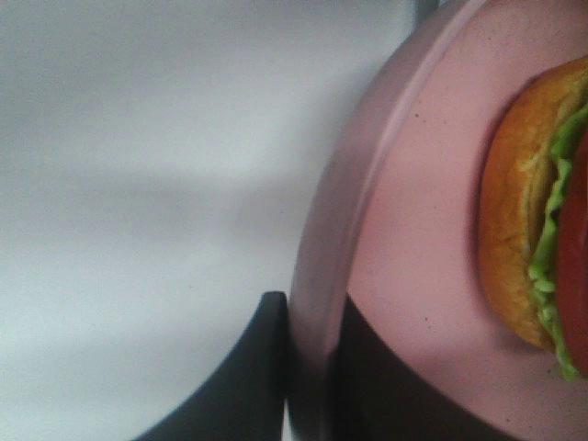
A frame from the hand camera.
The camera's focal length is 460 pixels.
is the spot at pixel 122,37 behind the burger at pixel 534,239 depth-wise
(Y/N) Y
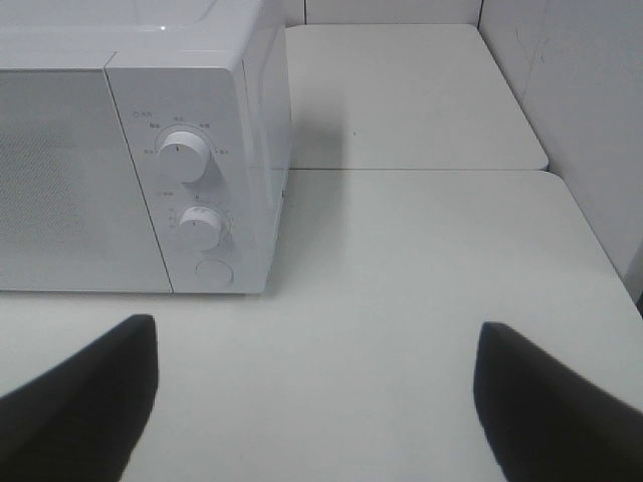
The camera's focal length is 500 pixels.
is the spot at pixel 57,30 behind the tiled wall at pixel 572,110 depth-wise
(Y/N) N
